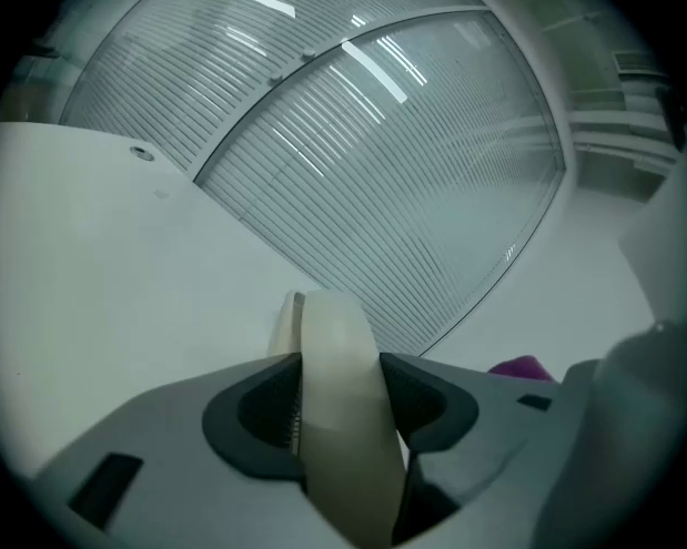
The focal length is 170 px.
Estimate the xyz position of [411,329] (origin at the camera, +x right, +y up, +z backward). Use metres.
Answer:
(0.290, -0.240, -0.671)

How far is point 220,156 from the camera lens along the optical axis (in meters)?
0.320

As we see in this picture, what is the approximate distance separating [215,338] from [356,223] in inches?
16.10

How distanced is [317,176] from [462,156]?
0.474 metres

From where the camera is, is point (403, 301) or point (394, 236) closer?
point (394, 236)

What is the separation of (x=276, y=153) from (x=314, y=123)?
0.122m

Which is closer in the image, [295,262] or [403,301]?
[295,262]

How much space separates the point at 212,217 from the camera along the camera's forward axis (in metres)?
0.318

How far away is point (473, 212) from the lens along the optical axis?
0.494 m

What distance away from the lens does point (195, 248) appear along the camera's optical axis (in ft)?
0.746

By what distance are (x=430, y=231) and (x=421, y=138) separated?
0.288 meters

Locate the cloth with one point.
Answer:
(526, 369)

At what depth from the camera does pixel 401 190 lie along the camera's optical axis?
1.417 ft

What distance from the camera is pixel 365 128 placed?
1.149ft

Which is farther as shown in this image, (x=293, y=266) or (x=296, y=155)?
(x=293, y=266)

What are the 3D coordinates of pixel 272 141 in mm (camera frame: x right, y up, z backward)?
(-179, 332, -333)

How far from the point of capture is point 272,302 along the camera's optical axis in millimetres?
289

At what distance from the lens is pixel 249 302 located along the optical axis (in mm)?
246
